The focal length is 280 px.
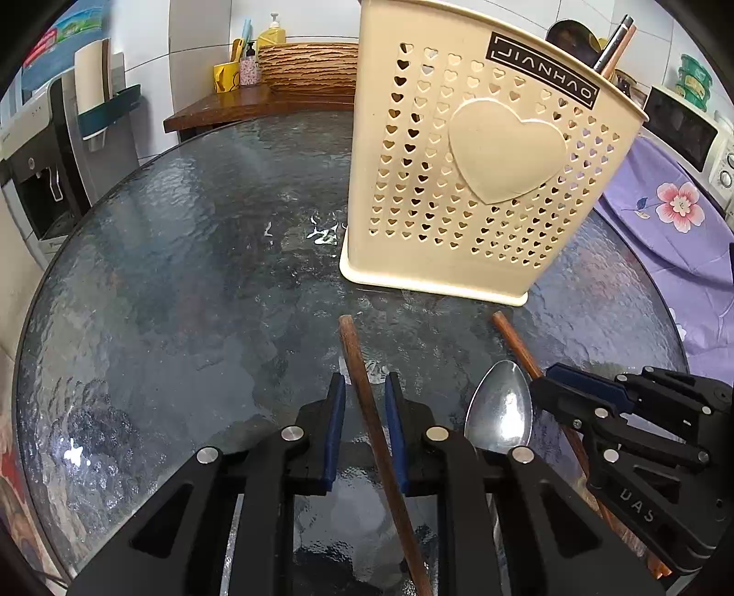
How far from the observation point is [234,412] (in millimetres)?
117

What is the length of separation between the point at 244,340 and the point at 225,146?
0.31 m

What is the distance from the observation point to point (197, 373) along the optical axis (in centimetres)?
12.5

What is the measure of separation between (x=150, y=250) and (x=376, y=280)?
181mm

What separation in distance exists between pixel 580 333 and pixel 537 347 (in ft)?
0.19

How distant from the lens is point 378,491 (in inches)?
4.09

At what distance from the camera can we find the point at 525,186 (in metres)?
0.11

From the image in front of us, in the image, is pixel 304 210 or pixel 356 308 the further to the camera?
pixel 304 210

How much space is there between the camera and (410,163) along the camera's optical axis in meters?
0.11

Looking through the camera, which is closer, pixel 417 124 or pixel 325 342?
pixel 417 124

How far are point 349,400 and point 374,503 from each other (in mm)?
51

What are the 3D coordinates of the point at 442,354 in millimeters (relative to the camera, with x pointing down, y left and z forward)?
(25, -42, 150)

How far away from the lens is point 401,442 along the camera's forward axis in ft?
0.25

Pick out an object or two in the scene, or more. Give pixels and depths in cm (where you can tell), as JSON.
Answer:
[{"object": "glass worktop", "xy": [161, 275]}, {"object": "cream utensil basket", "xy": [482, 184], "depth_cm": 11.1}]

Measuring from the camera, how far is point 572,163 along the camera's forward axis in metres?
0.09

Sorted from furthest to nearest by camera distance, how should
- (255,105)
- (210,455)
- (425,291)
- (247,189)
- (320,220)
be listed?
1. (255,105)
2. (247,189)
3. (320,220)
4. (425,291)
5. (210,455)

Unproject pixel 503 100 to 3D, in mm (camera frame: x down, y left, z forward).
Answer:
(-81, -53, 77)

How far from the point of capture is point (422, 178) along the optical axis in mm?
116
